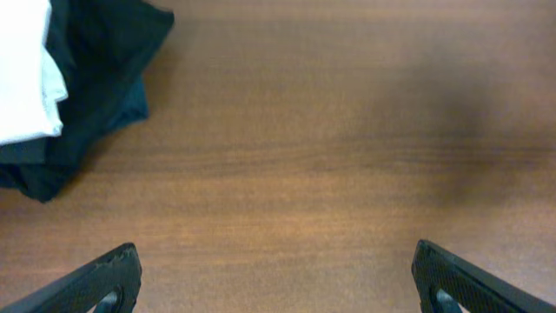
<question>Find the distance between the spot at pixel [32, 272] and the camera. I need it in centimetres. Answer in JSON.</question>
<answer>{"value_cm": 28.3}</answer>
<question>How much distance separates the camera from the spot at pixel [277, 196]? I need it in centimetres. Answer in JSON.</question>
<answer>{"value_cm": 33.6}</answer>
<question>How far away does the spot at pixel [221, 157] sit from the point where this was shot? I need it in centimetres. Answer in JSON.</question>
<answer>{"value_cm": 35.1}</answer>
